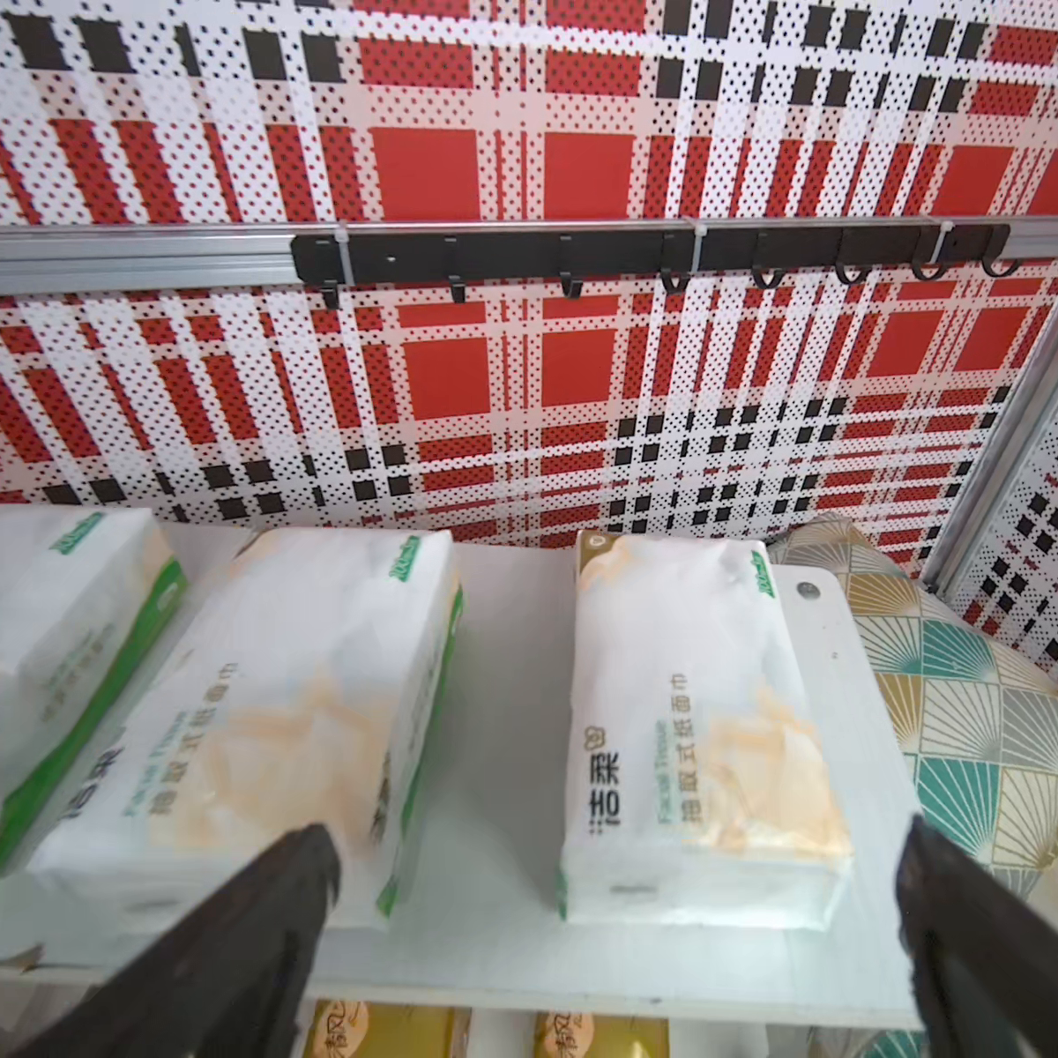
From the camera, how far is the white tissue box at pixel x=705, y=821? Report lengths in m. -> 0.178 m
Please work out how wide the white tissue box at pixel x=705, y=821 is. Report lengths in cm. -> 8.2 cm
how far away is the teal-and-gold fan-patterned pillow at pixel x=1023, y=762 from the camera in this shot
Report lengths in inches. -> 19.0 in
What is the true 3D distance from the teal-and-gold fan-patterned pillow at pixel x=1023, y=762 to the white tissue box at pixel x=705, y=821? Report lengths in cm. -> 44.7 cm
